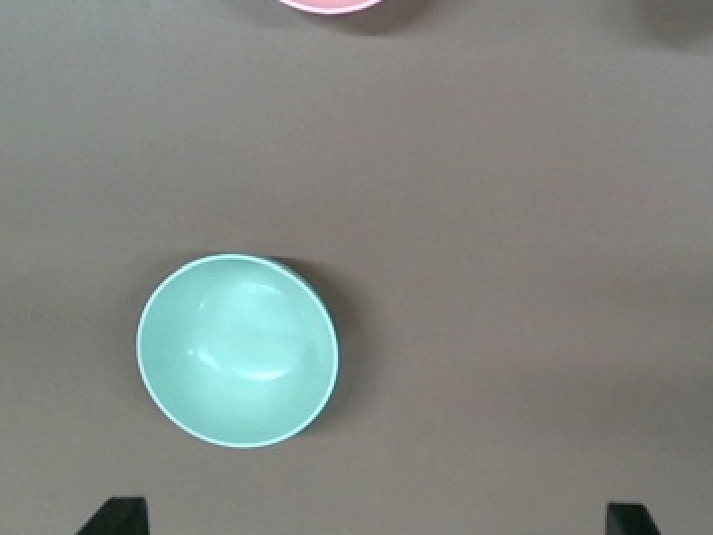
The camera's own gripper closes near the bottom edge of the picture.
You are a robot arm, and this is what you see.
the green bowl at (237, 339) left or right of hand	Left
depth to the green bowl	56.0 centimetres
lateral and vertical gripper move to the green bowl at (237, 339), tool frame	12.9 centimetres left / 6.0 centimetres down
